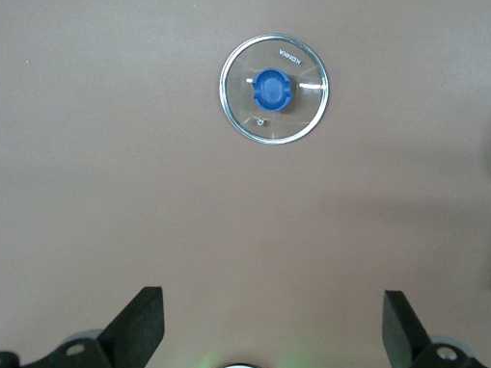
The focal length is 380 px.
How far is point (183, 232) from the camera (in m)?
0.651
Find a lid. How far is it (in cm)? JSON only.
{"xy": [273, 84], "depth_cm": 54.1}
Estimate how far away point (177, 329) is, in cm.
69.1
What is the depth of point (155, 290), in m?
0.143
